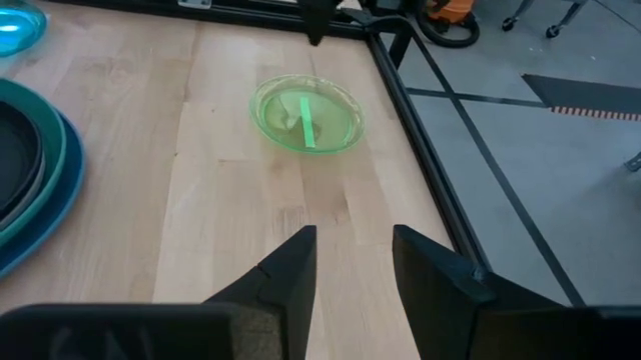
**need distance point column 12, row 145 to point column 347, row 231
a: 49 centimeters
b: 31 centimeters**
b

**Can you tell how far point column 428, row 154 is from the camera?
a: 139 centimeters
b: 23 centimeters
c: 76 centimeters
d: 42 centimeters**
d

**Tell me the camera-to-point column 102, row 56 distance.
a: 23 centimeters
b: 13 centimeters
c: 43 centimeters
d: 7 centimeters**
c

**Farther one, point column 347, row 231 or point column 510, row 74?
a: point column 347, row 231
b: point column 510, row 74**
b

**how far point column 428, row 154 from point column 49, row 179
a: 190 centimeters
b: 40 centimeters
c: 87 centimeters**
b

